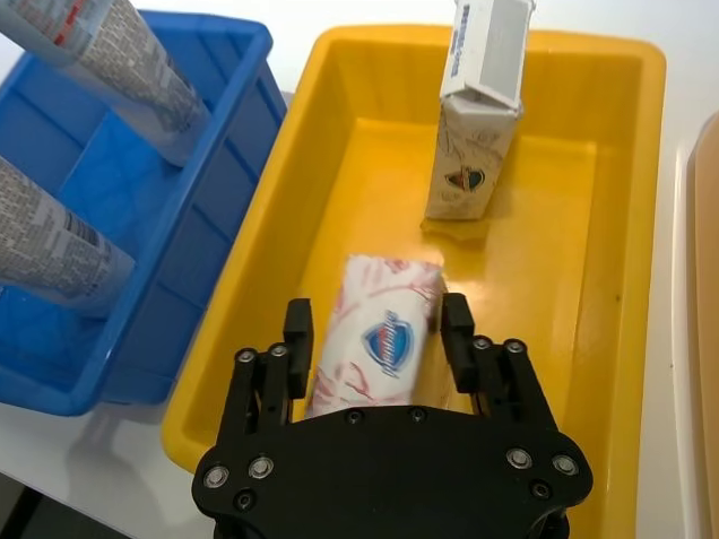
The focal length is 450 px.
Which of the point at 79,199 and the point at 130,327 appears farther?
the point at 79,199

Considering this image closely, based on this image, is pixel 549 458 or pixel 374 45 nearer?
pixel 549 458

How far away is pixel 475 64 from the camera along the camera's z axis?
173mm

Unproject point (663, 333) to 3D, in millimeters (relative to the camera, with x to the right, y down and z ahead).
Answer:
(159, 34, 231)

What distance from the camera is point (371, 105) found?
0.951 feet

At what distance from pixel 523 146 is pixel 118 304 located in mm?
249

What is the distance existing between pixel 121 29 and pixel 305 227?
0.14 m

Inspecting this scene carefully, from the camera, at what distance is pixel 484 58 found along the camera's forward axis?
0.569ft

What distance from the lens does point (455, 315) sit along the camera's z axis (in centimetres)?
16.6

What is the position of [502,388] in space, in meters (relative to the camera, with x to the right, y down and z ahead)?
(0.046, 0.038, 0.143)

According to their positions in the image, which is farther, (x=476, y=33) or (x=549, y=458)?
(x=476, y=33)

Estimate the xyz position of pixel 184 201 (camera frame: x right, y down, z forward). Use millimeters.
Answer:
(-92, -36, 233)

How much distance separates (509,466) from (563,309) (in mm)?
154

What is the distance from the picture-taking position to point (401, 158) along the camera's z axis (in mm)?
294

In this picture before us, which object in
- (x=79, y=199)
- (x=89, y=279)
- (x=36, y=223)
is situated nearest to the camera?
(x=36, y=223)

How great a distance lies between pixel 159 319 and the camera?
242mm

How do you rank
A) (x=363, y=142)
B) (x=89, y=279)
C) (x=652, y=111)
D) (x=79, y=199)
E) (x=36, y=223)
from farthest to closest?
(x=79, y=199) > (x=363, y=142) > (x=89, y=279) > (x=36, y=223) > (x=652, y=111)

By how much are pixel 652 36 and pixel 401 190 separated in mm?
209

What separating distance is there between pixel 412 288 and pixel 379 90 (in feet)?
0.53

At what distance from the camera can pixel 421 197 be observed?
28.0 cm

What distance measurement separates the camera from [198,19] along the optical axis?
28.1 centimetres

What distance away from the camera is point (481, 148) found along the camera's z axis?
0.20 metres

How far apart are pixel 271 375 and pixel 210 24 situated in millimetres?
240
